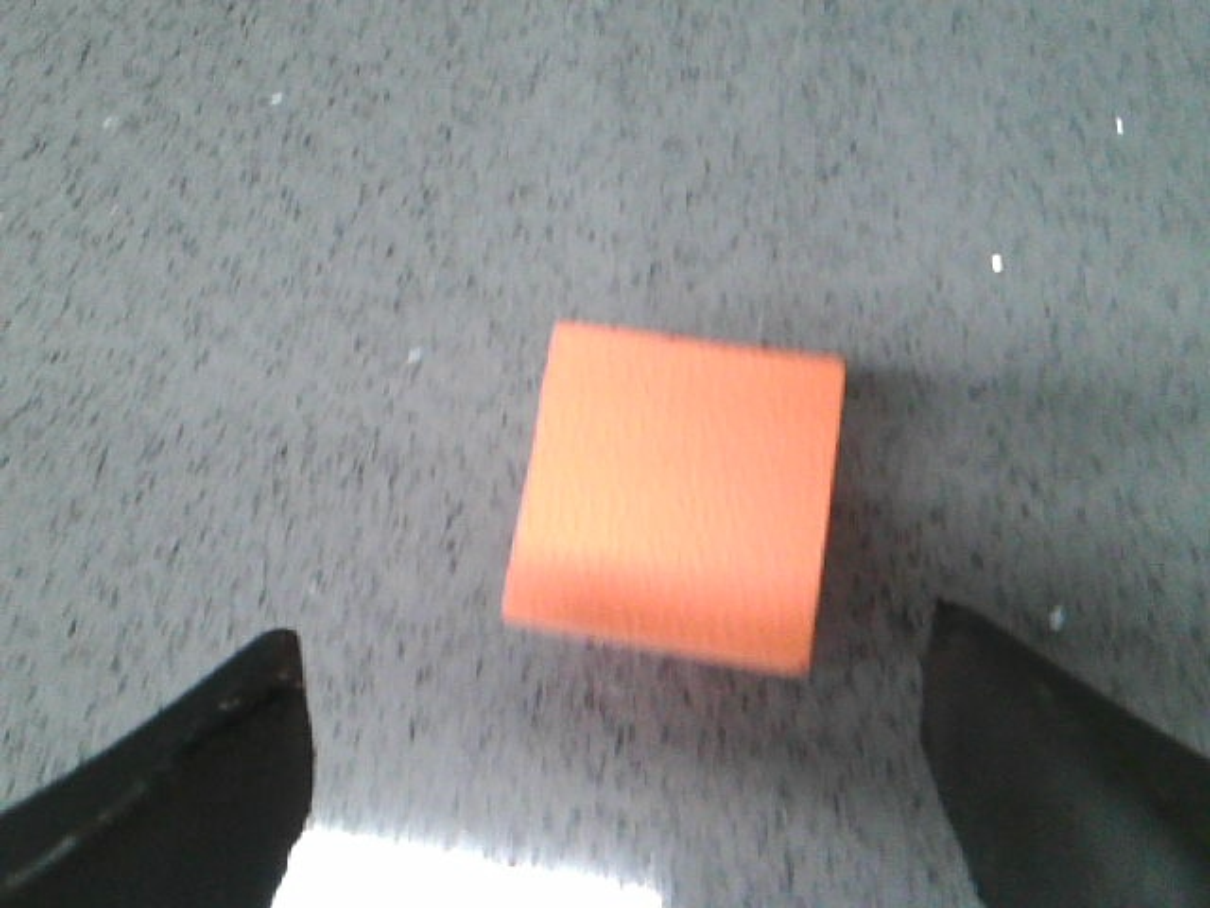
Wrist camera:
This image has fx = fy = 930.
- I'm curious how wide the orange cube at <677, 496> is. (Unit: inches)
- I'd put it at 2.3 inches.
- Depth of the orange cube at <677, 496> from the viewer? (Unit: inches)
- It's 7.2 inches away.
